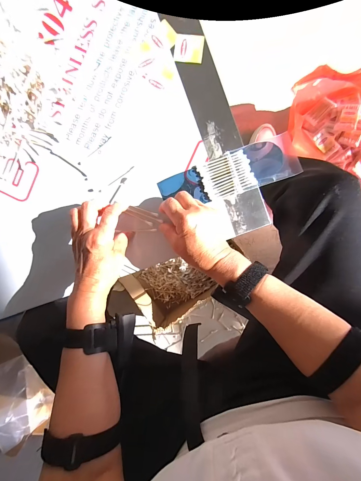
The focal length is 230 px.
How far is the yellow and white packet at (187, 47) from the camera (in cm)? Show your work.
Endpoints: (173, 49), (203, 49)
Actual size: about 4.6 cm
Size in the image = 203 - 173 = 30 px
Depth = focal length * actual size / size in the image = 230 * 4.6 / 30 = 35.3 cm
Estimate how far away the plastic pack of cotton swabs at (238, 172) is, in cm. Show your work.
Endpoints: (163, 199), (290, 155)
Actual size: about 21.0 cm
Size in the image = sqrt((290 - 163)^2 + (199 - 155)^2) = 134 px
Depth = focal length * actual size / size in the image = 230 * 21.0 / 134 = 36.0 cm
